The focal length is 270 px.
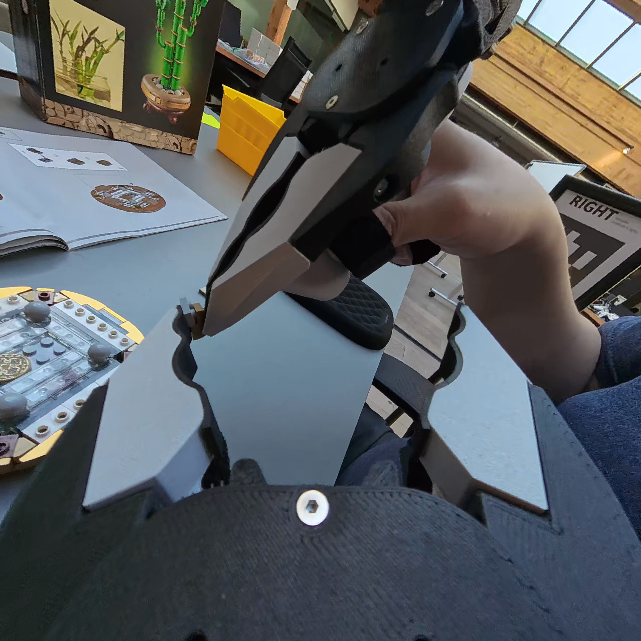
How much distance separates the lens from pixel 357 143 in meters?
0.097

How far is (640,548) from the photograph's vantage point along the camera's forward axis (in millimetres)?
48

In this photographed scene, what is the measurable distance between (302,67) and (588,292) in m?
2.589

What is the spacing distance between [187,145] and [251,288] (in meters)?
0.463

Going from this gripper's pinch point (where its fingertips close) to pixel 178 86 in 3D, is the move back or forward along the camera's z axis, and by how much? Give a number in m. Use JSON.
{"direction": "forward", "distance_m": 0.222}

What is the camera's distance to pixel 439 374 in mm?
842

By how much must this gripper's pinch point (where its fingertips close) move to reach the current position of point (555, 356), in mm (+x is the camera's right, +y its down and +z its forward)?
(183, 43, 56)

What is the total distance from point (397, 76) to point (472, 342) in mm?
95

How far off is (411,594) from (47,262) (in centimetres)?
27.6

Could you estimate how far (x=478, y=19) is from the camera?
8.4 centimetres

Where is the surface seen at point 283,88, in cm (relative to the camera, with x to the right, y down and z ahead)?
(-30.7, -191.0, 221.6)

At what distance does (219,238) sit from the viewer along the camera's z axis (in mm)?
328

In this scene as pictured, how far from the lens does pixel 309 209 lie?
0.326 ft

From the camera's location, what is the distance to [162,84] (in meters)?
0.360

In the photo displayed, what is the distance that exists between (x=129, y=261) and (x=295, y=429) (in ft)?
0.662

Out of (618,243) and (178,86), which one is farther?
(618,243)

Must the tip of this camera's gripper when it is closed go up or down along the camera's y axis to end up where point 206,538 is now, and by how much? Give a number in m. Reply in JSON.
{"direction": "down", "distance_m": 0.052}

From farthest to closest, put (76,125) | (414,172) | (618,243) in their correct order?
(618,243) > (76,125) > (414,172)

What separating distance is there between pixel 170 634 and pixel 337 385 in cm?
22.6

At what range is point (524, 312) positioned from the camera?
188 mm

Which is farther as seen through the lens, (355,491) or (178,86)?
(178,86)

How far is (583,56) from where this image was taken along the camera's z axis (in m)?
4.645

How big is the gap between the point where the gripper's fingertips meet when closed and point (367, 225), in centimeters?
5.2

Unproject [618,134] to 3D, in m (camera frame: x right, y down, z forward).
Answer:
(5.336, -3.333, 4.817)

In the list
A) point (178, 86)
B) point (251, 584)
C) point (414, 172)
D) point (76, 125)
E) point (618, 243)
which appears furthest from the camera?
point (618, 243)

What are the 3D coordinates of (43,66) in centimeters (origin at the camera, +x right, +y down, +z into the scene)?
(-28.9, -26.5, 28.1)

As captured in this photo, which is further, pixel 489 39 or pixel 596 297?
pixel 596 297
